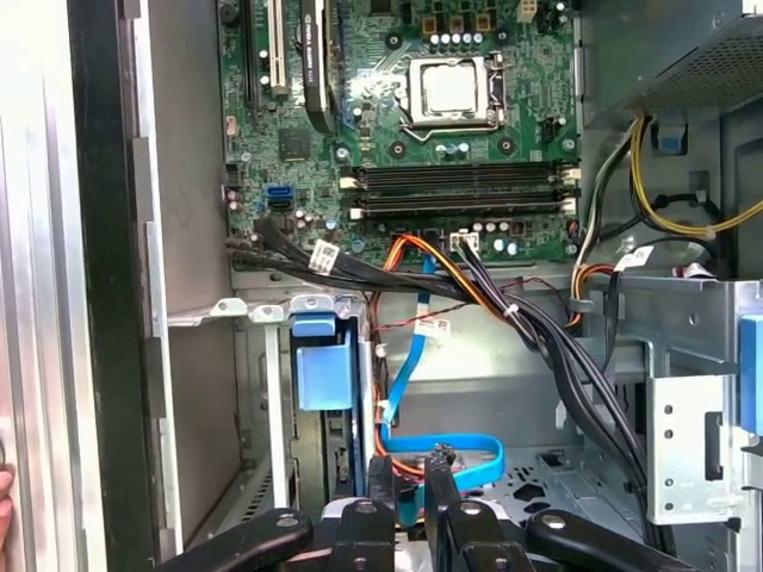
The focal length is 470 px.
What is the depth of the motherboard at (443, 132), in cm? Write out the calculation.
Real size ≈ 24.2 cm
Opposite edges: (224, 132), (576, 132)
Size in pixels = 576 − 224 = 352 px
Depth = focal length × real size / size in pixels = 470 × 24.2 / 352 = 32.3 cm
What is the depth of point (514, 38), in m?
0.322
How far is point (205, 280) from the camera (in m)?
0.285
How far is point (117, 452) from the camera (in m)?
0.177
